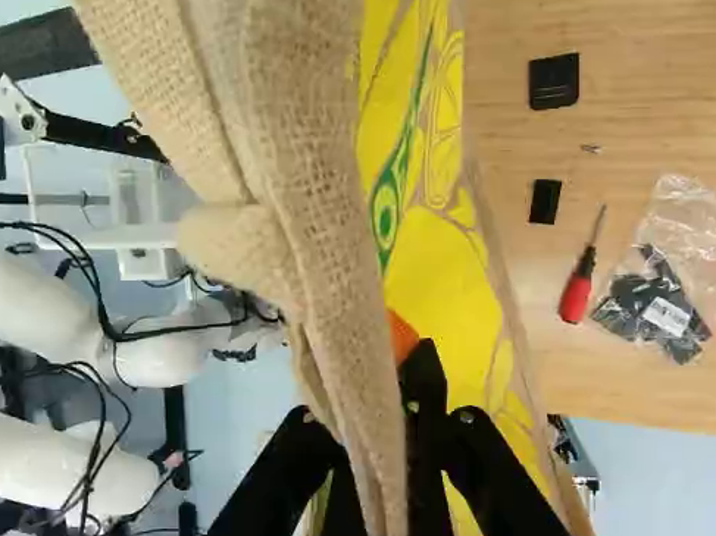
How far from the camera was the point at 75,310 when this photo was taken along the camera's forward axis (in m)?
0.549

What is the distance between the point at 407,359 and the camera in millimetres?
150

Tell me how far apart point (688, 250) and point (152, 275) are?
3.382 ft

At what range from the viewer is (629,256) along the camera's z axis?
463mm

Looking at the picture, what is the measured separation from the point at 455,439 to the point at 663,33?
59.7 cm

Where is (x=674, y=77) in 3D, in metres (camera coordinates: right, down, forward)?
(0.415, -0.251, 0.419)

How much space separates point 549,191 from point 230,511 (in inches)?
20.51

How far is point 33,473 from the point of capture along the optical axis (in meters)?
0.461

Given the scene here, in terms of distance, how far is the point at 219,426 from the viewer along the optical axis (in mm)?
1633

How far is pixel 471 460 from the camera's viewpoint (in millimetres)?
114

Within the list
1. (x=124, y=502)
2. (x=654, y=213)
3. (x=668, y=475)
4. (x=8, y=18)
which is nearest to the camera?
(x=654, y=213)

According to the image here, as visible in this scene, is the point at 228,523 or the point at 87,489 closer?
the point at 228,523

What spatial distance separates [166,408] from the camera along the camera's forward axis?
169.7 cm

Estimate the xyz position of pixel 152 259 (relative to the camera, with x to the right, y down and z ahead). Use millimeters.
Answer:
(-478, -19, 853)

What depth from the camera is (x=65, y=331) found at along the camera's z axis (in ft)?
1.764

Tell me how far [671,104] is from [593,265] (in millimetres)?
232

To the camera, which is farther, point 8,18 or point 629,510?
point 8,18
